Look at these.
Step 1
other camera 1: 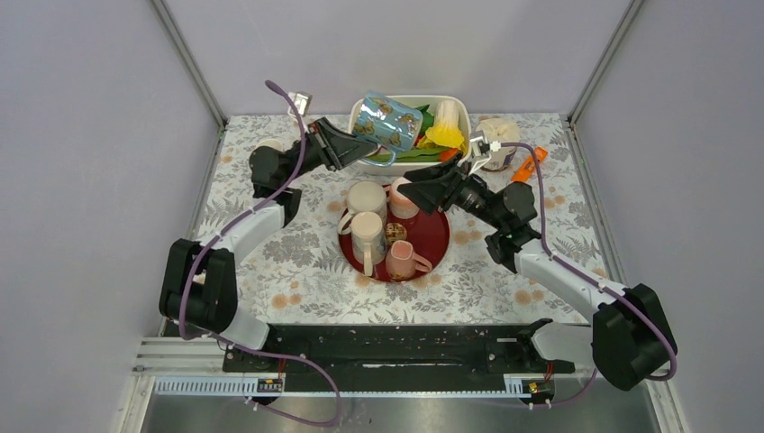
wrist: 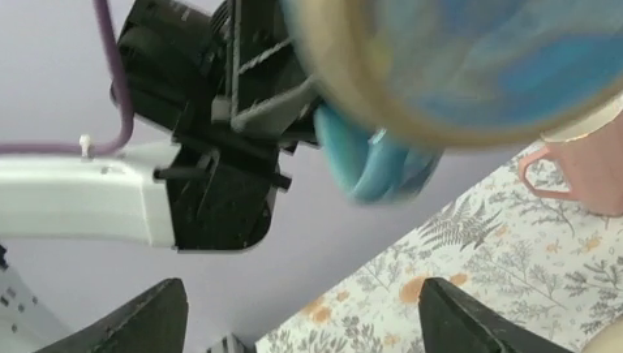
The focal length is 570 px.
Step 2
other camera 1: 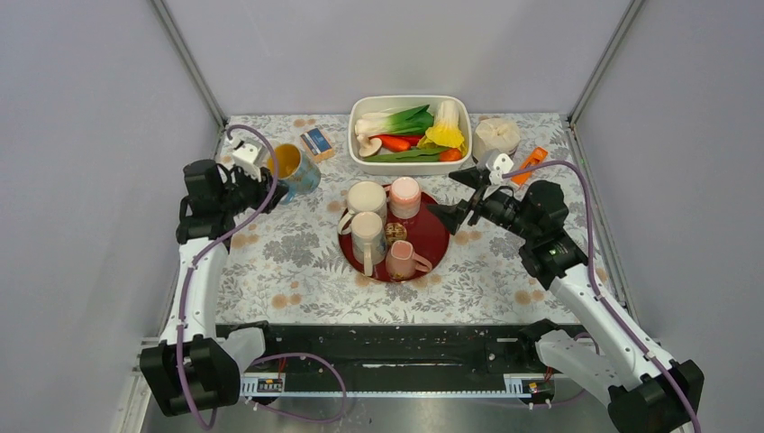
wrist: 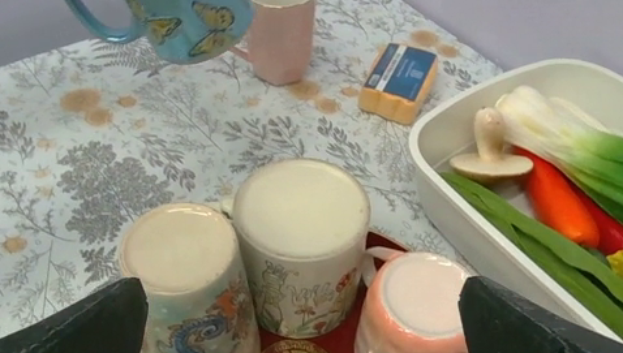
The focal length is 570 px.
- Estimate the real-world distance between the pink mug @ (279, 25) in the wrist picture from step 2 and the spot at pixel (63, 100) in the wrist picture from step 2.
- Straight line: 10.6 inches.
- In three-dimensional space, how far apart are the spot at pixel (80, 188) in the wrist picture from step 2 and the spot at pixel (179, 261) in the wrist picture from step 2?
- approx 10.9 inches
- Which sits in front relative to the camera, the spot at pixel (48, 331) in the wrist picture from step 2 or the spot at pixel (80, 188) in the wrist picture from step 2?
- The spot at pixel (48, 331) in the wrist picture from step 2 is nearer.
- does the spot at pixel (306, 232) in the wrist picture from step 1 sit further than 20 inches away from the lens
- Yes
